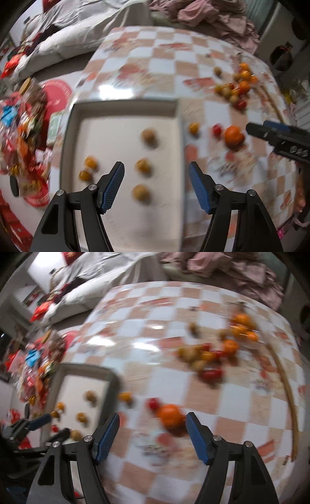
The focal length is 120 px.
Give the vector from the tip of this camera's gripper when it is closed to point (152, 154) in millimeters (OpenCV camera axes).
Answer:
(-6, 3, 70)

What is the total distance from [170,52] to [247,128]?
0.973 feet

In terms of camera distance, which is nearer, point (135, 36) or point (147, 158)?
point (147, 158)

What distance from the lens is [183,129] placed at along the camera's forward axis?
0.727 feet

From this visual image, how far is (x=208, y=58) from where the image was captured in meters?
0.30

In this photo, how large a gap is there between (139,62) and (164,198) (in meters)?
0.31

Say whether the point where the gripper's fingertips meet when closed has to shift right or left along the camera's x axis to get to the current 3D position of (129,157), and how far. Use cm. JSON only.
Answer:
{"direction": "left", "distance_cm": 4.4}

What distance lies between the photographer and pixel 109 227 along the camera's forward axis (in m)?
0.15

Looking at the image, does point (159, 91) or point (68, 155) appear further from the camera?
point (159, 91)

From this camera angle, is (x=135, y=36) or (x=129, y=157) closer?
(x=129, y=157)

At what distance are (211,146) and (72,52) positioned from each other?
4.539 feet

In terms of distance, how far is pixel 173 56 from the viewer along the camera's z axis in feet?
0.95

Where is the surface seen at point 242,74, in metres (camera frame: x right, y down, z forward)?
(0.255, -0.171, 0.253)

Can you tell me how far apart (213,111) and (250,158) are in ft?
0.46

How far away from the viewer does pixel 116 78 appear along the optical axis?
25.5cm

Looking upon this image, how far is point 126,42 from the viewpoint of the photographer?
0.31 meters

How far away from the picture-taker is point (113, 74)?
258mm

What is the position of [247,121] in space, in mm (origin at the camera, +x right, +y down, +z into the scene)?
(228, -28, 235)

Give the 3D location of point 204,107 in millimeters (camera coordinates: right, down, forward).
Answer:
(105, -52, 238)

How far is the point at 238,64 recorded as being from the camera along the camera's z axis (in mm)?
271

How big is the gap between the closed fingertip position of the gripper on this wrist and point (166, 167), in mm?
70

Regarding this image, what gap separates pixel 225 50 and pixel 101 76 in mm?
451

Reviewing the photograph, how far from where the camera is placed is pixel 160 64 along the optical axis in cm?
27.4

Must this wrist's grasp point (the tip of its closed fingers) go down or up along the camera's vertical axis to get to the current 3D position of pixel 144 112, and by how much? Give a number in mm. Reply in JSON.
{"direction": "up", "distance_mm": 72}

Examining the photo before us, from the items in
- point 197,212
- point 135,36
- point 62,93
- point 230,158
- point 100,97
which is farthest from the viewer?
point 62,93

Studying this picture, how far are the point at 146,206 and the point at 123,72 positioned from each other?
29.0cm

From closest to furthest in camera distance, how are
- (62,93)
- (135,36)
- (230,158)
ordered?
(230,158)
(135,36)
(62,93)
